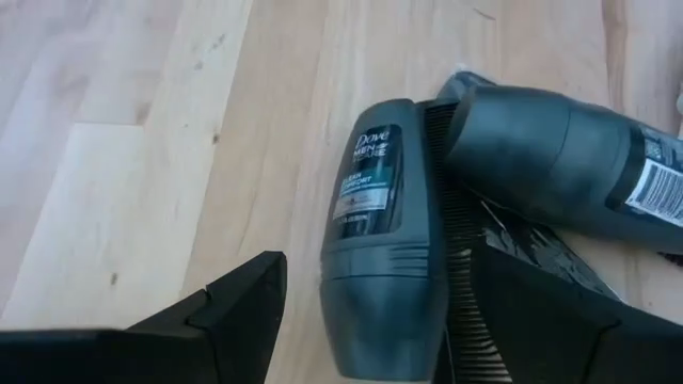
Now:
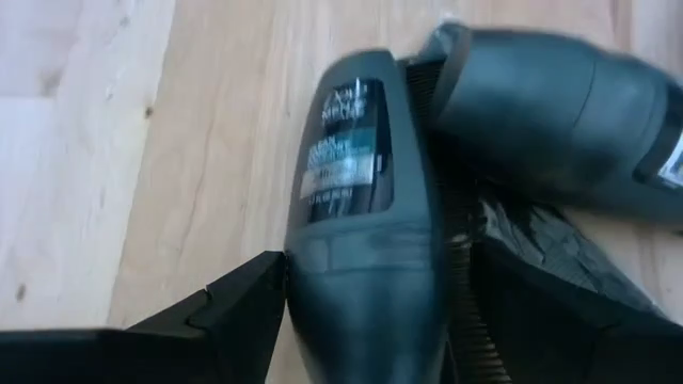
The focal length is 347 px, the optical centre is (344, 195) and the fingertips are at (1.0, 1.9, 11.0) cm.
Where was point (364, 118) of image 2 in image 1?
[384, 158]
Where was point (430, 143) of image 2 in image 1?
[441, 175]
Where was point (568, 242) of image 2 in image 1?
[559, 257]
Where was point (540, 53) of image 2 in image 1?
[528, 105]
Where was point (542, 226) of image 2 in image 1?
[538, 242]
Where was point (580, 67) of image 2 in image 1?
[558, 117]
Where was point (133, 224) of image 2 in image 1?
[201, 230]
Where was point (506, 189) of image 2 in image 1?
[507, 211]
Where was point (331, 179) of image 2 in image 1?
[356, 206]
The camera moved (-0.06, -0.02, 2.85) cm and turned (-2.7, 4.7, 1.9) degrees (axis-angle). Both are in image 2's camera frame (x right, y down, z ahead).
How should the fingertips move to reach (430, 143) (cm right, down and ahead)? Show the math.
Same point in image 1: (441, 175)
Lens distortion: small
Corrected for the turn = (441, 175) rotated by (2.7, -4.7, -1.9) degrees = (410, 156)
Disparity in x = 410 - 430 = -20 px
Pixels from centre = 410 - 344 = 66 px
Depth = (focal length · move right - pixels from centre · move ahead) / disparity = (347 · (-0.06) - 66 · 2.85) / (-20) = (-20.82 - 188.1) / (-20) = -208.92 / (-20) = 10.4 cm
Right of the camera = (x - centre x) · depth / focal length = (430 - 344) · 10.4 / 347 = 2.6 cm
Down from the camera = (y - centre y) · depth / focal length = (143 - 195) · 10.4 / 347 = -1.6 cm
From the fingertips = (right, down, depth) - fingertips = (2.6, -1.6, 10.4) - (1.0, 1.9, 11.0) = (1.6, -3.5, -0.6) cm
Is that point where the fingertips would close? no
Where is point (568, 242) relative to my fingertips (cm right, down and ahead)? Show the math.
Same point in image 1: (559, 257)
Lens distortion: small
Corrected for the turn = (559, 257) rotated by (2.7, -4.7, -1.9) degrees = (522, 232)
Disparity in x = 522 - 568 = -46 px
Pixels from centre = 522 - 344 = 178 px
Depth = (focal length · move right - pixels from centre · move ahead) / disparity = (347 · (-0.06) - 178 · 2.85) / (-46) = (-20.82 - 507.3) / (-46) = -528.12 / (-46) = 11.5 cm
Right of the camera = (x - centre x) · depth / focal length = (568 - 344) · 11.5 / 347 = 7.4 cm
Down from the camera = (y - centre y) · depth / focal length = (242 - 195) · 11.5 / 347 = 1.6 cm
From the fingertips = (right, down, depth) - fingertips = (7.4, 1.6, 11.5) - (1.0, 1.9, 11.0) = (6.4, -0.3, 0.5) cm
Is that point where the fingertips would close? no
